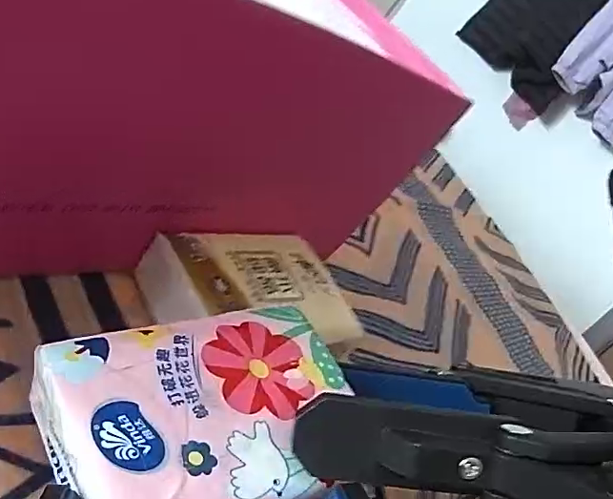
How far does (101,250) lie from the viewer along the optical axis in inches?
7.19

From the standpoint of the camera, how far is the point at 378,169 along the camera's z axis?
0.785 feet

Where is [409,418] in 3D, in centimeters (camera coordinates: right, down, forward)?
(2.3, 3.6, 12.4)

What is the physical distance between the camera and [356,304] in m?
0.279

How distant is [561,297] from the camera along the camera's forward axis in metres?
1.507

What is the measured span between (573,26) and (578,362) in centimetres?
127.2

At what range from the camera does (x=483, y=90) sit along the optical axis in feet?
5.569

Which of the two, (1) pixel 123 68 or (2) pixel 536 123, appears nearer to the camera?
(1) pixel 123 68

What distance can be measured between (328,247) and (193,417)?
162 mm

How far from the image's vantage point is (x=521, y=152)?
5.272 feet

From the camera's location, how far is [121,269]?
198 millimetres

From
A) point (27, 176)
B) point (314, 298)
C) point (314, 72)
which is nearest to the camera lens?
point (27, 176)

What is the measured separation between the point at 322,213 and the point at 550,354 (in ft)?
0.859

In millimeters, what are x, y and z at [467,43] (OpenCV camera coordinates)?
(509, -641, 1699)

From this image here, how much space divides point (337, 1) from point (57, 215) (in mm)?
191

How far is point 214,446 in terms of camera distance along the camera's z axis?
12.0cm

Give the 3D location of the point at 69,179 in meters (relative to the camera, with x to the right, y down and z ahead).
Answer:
(-0.063, -0.020, 0.149)

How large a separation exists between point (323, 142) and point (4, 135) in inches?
4.32

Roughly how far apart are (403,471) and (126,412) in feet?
0.202

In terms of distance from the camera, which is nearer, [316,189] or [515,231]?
[316,189]

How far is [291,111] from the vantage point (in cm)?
17.9

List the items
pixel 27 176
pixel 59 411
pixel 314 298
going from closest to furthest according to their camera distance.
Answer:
1. pixel 59 411
2. pixel 27 176
3. pixel 314 298
